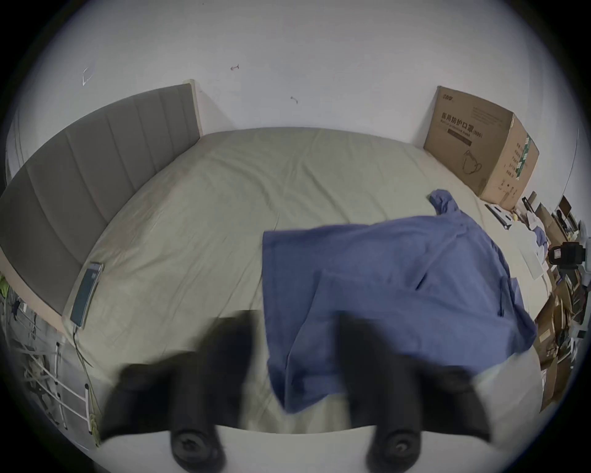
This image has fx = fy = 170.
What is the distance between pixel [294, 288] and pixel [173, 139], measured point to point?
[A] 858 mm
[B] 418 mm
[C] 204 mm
[A]
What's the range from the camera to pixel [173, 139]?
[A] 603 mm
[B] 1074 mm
[A]
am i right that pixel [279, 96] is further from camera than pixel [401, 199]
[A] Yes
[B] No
[A]
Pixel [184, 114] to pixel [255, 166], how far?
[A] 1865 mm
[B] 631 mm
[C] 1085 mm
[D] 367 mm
[B]
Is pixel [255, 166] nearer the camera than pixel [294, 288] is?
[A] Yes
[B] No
[B]
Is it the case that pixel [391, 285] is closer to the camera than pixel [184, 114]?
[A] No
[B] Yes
[B]
